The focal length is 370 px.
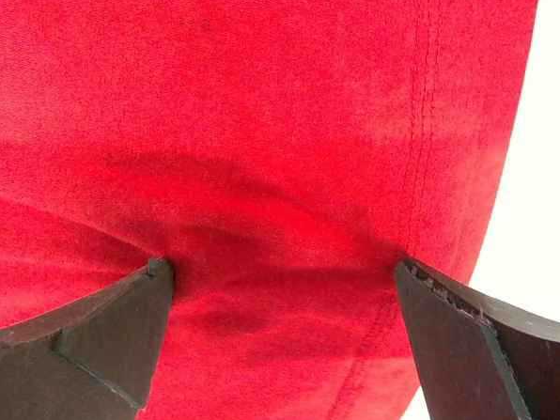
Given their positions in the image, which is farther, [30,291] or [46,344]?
[30,291]

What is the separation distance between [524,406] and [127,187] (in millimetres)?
134

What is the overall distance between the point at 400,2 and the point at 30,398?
140 millimetres

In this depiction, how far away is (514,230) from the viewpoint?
152 mm

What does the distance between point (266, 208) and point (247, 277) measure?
0.032 metres

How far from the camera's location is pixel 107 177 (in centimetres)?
14.0

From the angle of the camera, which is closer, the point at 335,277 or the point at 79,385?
the point at 79,385

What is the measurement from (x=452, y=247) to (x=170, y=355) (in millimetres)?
131

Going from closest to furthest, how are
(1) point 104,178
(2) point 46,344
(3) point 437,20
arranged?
1. (2) point 46,344
2. (3) point 437,20
3. (1) point 104,178

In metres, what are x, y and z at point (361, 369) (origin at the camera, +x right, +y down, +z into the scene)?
(0.039, 0.077, 0.180)

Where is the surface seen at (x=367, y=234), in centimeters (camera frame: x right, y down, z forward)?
(3.5, 1.0, 14.9)

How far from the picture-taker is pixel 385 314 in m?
0.162

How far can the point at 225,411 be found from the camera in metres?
0.185

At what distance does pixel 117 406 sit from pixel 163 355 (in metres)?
0.068

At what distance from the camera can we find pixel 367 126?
132 millimetres

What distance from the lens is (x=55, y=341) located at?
0.247ft

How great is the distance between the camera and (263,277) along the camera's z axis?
15.6cm

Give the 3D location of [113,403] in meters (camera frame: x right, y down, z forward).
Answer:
(-0.044, 0.051, 0.098)

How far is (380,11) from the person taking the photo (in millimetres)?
119

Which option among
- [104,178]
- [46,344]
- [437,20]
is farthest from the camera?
[104,178]

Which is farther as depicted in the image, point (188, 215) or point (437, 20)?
point (188, 215)

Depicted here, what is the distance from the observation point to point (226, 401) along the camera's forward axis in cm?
18.3

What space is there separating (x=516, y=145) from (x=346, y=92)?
7.0 cm
